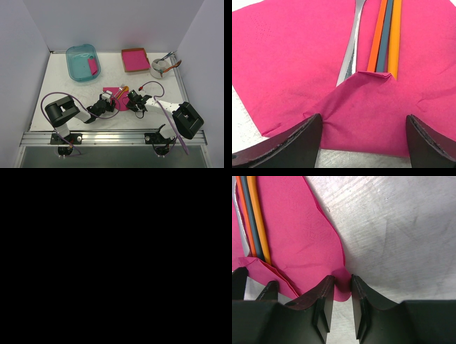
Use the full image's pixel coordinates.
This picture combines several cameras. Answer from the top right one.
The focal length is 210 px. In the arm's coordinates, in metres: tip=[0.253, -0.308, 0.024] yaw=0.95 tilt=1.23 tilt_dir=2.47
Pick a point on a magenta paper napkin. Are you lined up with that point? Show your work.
Magenta paper napkin: pixel (282, 44)
Where the gripper would land, going straight down: (363, 119)
Error right in the image: about -0.066 m
Error up in the image: about 0.058 m
Image right, in the arm's axes = (cos(yaw), sin(yaw)) = (cos(0.95), sin(0.95)) = (0.582, 0.813)
Image up, in the arm's axes = (-sin(yaw), cos(yaw)) = (-0.813, 0.582)
Move = error right * image right + error up * image up = -0.066 * (0.582, 0.813) + 0.058 * (-0.813, 0.582) = (-0.086, -0.020) m
New position = tip + move = (0.253, -0.308) + (-0.086, -0.020) = (0.167, -0.328) m
Distance to move = sqrt((-0.086)^2 + (-0.020)^2) = 0.088 m
Lined up (within 0.02 m)? 0.088 >= 0.02, so no
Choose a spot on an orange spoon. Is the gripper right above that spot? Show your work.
Orange spoon: pixel (397, 17)
Where the gripper would land, going straight down: (363, 119)
Error right in the image: about 0.025 m
Error up in the image: about 0.089 m
Image right, in the arm's axes = (cos(yaw), sin(yaw)) = (cos(0.95), sin(0.95)) = (0.582, 0.813)
Image up, in the arm's axes = (-sin(yaw), cos(yaw)) = (-0.813, 0.582)
Move = error right * image right + error up * image up = 0.025 * (0.582, 0.813) + 0.089 * (-0.813, 0.582) = (-0.058, 0.072) m
New position = tip + move = (0.253, -0.308) + (-0.058, 0.072) = (0.195, -0.236) m
Distance to move = sqrt((-0.058)^2 + 0.072^2) = 0.092 m
Lined up (within 0.02 m)? 0.092 >= 0.02, so no
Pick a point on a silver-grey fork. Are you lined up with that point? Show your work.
Silver-grey fork: pixel (357, 28)
Where the gripper would land, going straight down: (363, 119)
Error right in the image: about -0.008 m
Error up in the image: about 0.079 m
Image right, in the arm's axes = (cos(yaw), sin(yaw)) = (cos(0.95), sin(0.95)) = (0.582, 0.813)
Image up, in the arm's axes = (-sin(yaw), cos(yaw)) = (-0.813, 0.582)
Move = error right * image right + error up * image up = -0.008 * (0.582, 0.813) + 0.079 * (-0.813, 0.582) = (-0.069, 0.039) m
New position = tip + move = (0.253, -0.308) + (-0.069, 0.039) = (0.184, -0.269) m
Distance to move = sqrt((-0.069)^2 + 0.039^2) = 0.079 m
Lined up (within 0.02 m)? 0.079 >= 0.02, so no
